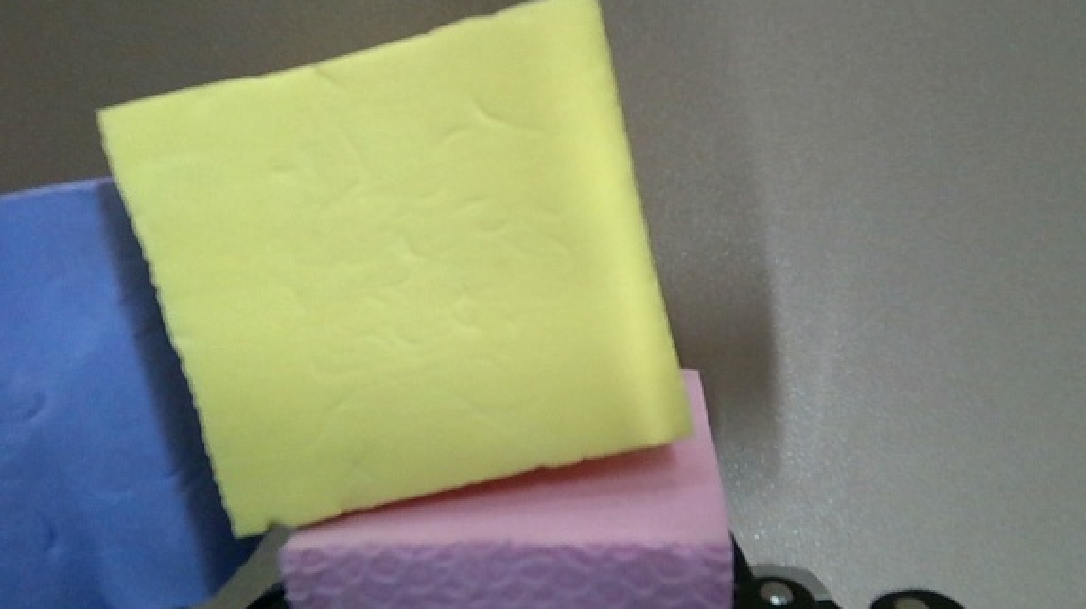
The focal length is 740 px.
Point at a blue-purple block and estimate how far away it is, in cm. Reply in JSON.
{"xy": [116, 532], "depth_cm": 9.2}
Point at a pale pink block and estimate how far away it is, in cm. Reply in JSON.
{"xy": [570, 585], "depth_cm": 9.4}
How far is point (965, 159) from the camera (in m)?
0.15
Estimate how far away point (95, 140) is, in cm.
14.8
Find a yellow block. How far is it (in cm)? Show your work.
Location: (392, 235)
Opposite edges: (169, 324), (640, 212)
Size in the image = √((640 − 169)² + (324 − 212)²) = 484 px
Physical size ≈ 6.3 cm
Distance = focal length × physical size ÷ size in the image = 740 × 6.3 ÷ 484 = 9.6 cm
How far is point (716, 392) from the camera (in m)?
0.16
